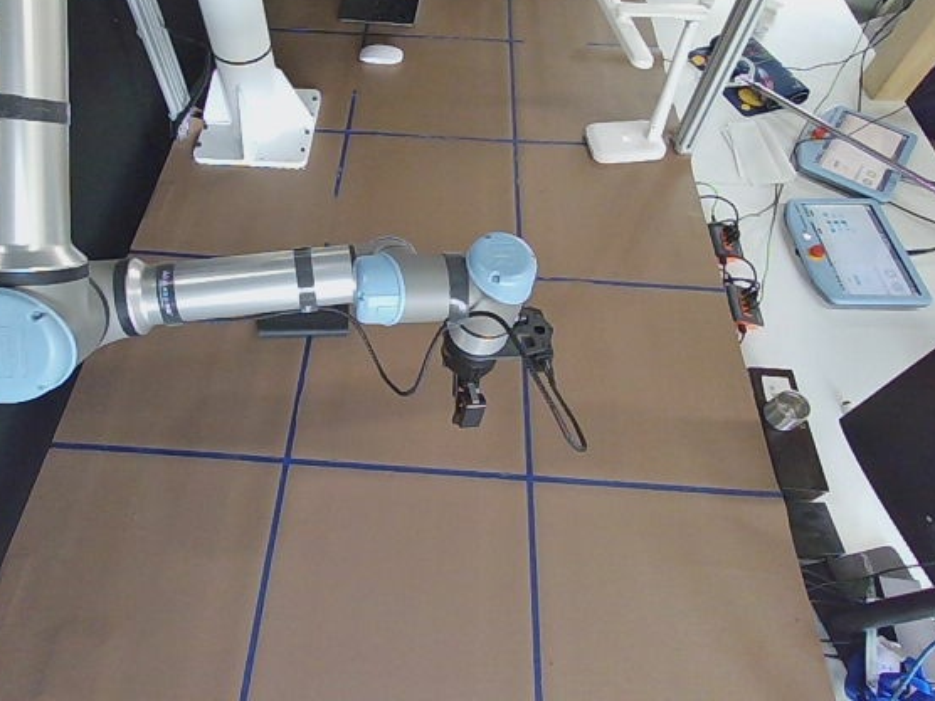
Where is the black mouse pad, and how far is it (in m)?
(300, 323), 1.151 m
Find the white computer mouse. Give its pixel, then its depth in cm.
(380, 54), 163.0 cm
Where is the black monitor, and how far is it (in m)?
(898, 434), 0.898 m
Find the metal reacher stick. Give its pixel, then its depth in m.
(878, 150), 1.531 m
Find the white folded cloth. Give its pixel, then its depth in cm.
(754, 152), 158.4 cm
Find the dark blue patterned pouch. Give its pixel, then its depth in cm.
(752, 64), 175.9 cm
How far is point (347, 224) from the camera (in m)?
1.318
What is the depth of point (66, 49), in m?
0.585
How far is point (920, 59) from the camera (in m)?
1.621
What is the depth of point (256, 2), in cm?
120.0
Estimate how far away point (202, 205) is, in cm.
134.6
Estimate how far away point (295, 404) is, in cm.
108.3
